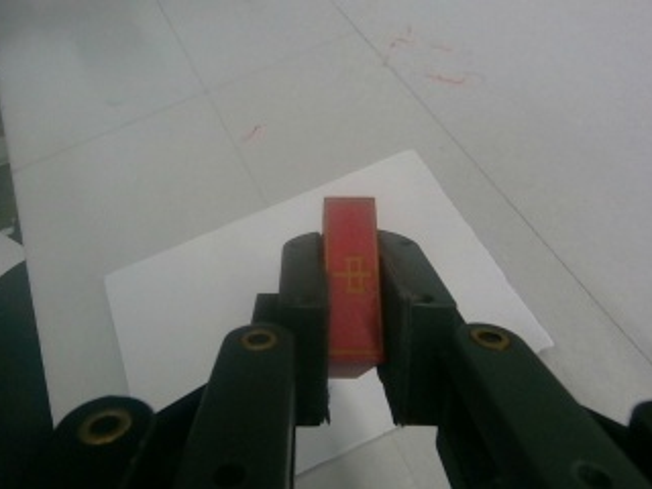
Is the red block at (353, 280) in excess of 4.7cm from the lens? Reply YES or NO.
YES.

How far back from the lens is the table at (589, 153)?
The camera is 20.0cm from the table at (589, 153).

How far from the camera would you say the point at (186, 347) is?
Somewhere near 16.6cm.

Which is closest to the camera between the point at (174, 155) and the paper at (210, 284)?
It looks like the paper at (210, 284) is nearer.

What's the depth of the point at (190, 347) in this frame?
Estimated at 16.6cm.

What depth does the camera see the point at (400, 416) at?
Approximately 7.8cm.

Distance from camera to the point at (355, 272): does it exceed 20cm? Reply YES or NO.
NO.

